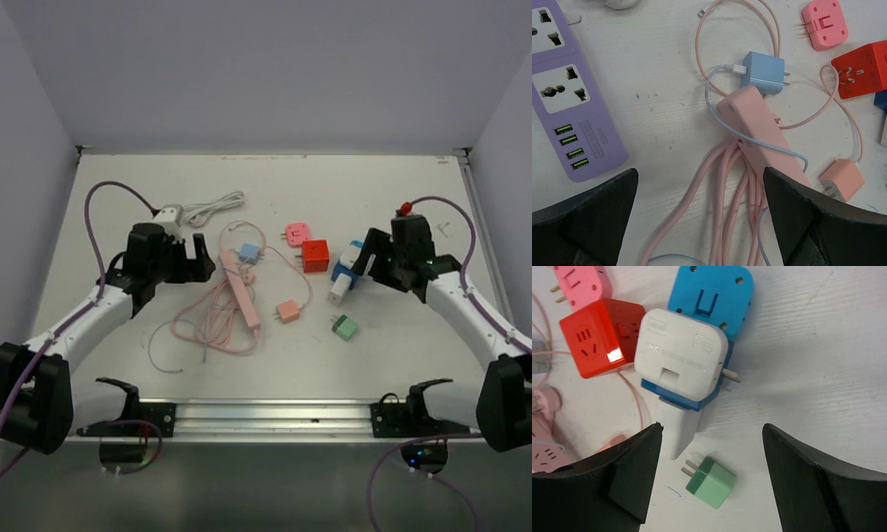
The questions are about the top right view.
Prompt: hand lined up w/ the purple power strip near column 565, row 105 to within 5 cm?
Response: No

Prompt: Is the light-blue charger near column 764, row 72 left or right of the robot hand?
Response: right

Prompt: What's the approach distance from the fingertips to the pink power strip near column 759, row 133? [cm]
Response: 4.6

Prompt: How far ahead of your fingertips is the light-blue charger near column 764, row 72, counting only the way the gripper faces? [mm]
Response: 130

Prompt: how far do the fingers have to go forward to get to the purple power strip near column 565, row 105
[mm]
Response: 55

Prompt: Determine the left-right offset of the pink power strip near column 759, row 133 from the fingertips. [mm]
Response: 49 right

